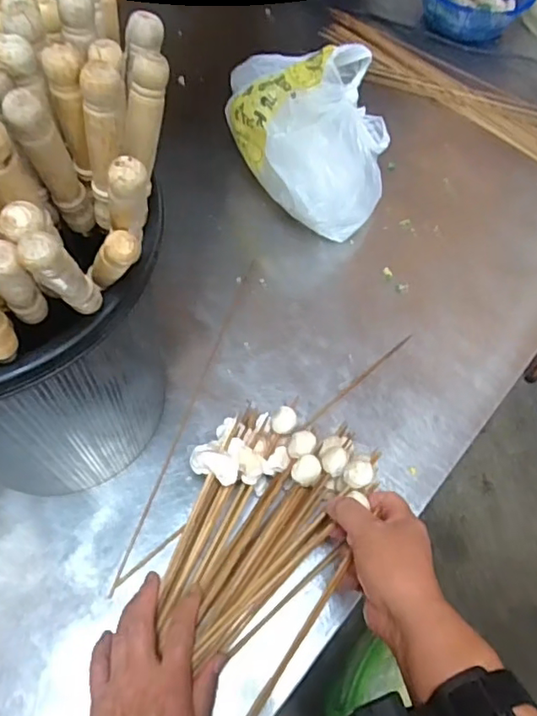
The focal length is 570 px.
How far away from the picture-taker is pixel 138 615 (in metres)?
0.449

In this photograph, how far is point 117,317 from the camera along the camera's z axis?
1.070ft

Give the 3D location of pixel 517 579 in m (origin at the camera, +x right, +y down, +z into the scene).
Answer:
(0.566, 0.504, 1.308)

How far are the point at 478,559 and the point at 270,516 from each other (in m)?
1.005

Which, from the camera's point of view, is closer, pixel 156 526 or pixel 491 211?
pixel 156 526

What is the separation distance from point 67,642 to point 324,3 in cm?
104.2

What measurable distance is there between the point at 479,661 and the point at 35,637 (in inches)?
13.98

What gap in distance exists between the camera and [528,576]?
1.316m

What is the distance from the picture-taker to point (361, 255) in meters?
0.708

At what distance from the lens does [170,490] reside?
549mm

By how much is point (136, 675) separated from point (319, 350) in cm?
35.6

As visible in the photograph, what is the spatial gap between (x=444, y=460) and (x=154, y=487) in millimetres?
290

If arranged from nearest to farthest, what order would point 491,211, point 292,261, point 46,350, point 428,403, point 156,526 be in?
1. point 46,350
2. point 156,526
3. point 428,403
4. point 292,261
5. point 491,211

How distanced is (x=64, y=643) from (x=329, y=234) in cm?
50.5

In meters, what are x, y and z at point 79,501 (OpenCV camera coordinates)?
(-0.176, 0.134, 0.536)

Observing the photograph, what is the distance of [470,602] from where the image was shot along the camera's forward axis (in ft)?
4.184

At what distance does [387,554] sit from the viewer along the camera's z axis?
396mm

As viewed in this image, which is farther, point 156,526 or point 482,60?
point 482,60

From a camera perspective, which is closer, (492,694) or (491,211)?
(492,694)

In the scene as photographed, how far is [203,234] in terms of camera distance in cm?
71.0

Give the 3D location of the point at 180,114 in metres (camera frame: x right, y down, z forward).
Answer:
(-0.127, -0.349, 0.824)

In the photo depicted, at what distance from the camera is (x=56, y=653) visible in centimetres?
47.6

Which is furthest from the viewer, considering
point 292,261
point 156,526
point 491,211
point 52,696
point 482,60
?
point 482,60
